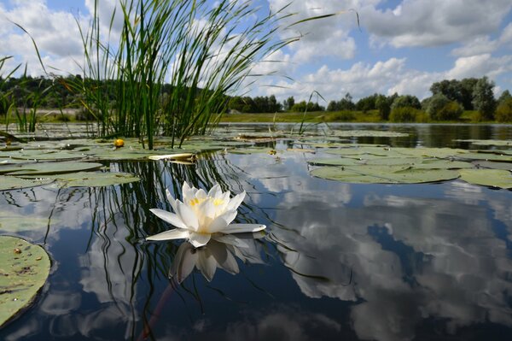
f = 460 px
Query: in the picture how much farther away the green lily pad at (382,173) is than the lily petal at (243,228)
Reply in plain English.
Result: The green lily pad at (382,173) sits 30.8 centimeters further back.
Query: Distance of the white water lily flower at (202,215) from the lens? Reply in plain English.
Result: 45.4 centimeters, roughly.
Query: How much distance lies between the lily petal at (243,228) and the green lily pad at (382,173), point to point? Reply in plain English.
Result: About 38.8 centimeters.
